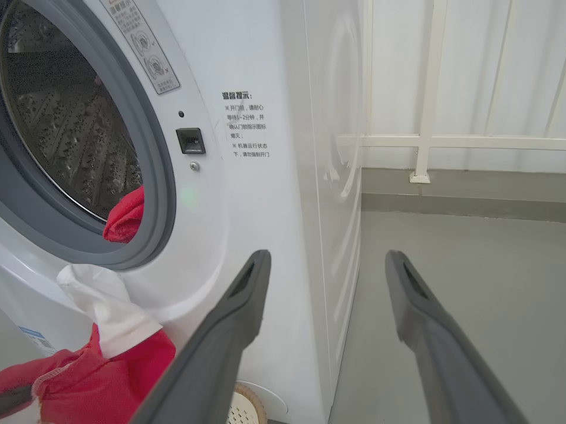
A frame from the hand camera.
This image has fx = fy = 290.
[request] Okay, the spot at <26, 110> versus the spot at <302, 105>: which one's closer to the camera?
[reply] the spot at <302, 105>
[request] Compute the depth of the spot at <425, 61> in camera coordinates.
[reply] 97.8 cm
[request] Depth order question: does the spot at <537, 40> come after the spot at <106, 30> going away from the camera? (Y/N)
[reply] Y
[request] How far is the spot at <37, 85> located from the spot at <302, 105>?
[reply] 51.7 cm
[request] What distance separates the spot at <367, 325> from the camera?
[reply] 60.2 cm
[request] How much distance separates the camera from the spot at <37, 85>?
[reply] 51.2 cm
